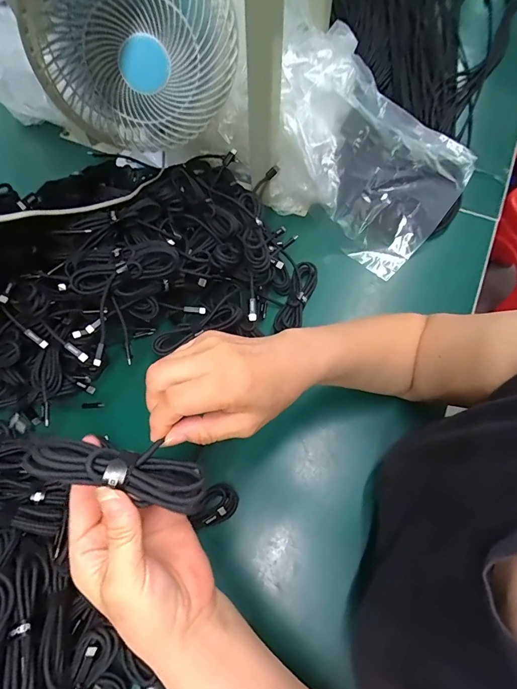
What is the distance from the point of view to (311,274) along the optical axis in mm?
507

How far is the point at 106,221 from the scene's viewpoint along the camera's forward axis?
0.433 meters

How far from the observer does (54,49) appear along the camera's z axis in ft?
1.178

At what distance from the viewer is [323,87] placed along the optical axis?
45.5 cm

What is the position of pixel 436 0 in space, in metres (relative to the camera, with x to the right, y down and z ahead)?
(0.392, -0.756, 0.817)

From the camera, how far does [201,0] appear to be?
35.3 cm

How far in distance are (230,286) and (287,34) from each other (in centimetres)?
33.9

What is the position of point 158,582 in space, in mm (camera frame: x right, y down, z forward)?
(-59, 141, 219)

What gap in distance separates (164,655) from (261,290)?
0.383 metres

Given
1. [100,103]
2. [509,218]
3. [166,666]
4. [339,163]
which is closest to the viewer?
[166,666]

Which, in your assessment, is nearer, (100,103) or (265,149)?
(100,103)

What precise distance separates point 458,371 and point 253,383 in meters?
0.187

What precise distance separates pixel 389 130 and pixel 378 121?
1.9cm

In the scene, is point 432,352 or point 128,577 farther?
point 432,352

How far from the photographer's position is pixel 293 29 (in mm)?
479

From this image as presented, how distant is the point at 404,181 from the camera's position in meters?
0.518

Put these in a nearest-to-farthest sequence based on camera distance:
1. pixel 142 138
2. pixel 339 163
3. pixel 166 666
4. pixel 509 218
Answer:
pixel 166 666
pixel 142 138
pixel 339 163
pixel 509 218

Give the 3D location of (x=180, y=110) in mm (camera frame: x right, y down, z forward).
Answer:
(-87, -262, 416)

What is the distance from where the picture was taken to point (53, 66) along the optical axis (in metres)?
0.372

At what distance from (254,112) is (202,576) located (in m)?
0.478

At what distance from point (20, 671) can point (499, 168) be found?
0.843 meters

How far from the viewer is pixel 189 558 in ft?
0.812

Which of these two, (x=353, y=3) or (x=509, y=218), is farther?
(x=509, y=218)
